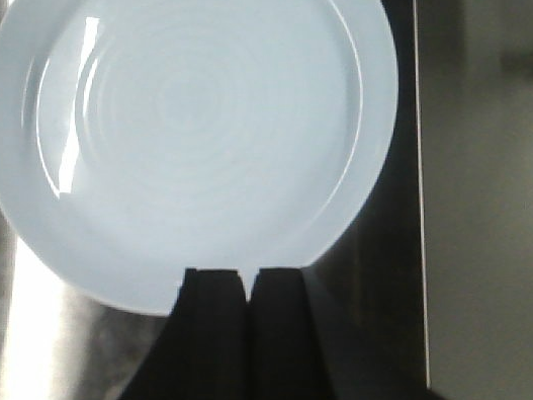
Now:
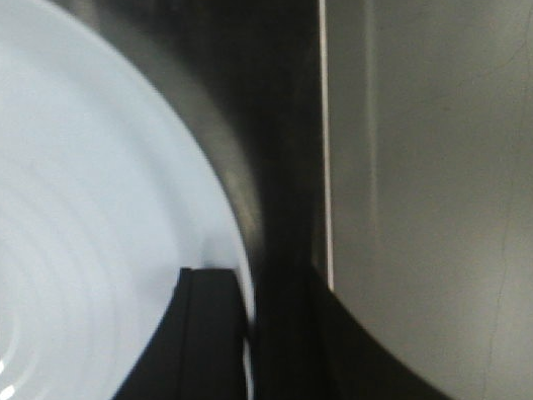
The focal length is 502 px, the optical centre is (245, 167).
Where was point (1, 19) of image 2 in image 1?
out of view
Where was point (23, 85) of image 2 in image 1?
out of view
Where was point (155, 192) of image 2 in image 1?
[317, 18]
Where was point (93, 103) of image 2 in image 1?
out of view
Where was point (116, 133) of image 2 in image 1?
out of view
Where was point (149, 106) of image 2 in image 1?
out of view
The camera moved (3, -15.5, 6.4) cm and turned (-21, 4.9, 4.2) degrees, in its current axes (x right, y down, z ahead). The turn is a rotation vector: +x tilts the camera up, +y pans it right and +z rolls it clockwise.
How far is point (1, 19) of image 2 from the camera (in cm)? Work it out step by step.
In image 1: out of view, so can't triangulate
Estimated depth: about 11.7 cm
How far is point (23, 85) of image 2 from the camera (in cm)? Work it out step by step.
In image 1: out of view, so can't triangulate
Estimated depth: about 12.7 cm
